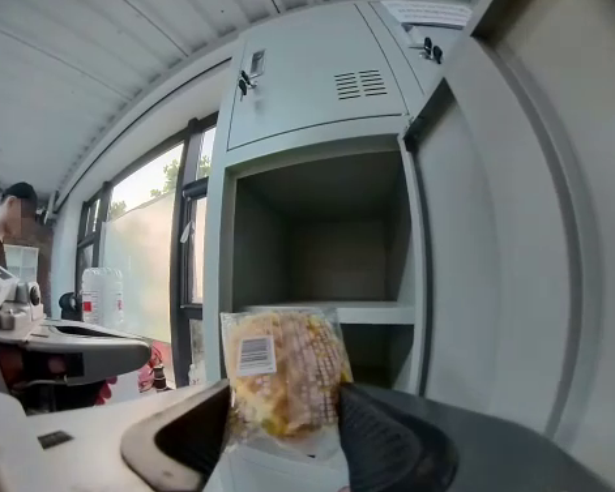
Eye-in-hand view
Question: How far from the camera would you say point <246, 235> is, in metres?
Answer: The camera is 0.36 m from point <246, 235>.

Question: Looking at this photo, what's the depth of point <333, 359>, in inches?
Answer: That's 4 in.

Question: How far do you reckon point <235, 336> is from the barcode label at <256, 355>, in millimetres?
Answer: That's roughly 18 mm.

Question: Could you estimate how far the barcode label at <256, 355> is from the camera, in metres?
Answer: 0.08 m, roughly.

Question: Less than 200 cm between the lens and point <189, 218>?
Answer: yes

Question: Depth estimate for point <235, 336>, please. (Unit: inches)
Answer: That's 4 in.

